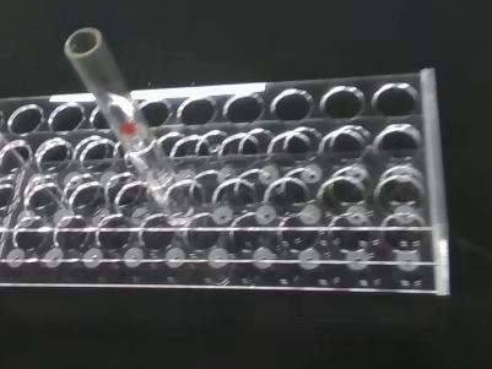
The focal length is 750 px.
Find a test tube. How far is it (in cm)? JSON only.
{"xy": [88, 53], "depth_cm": 29.5}
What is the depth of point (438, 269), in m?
0.353
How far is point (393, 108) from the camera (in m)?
0.349
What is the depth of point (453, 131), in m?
0.403
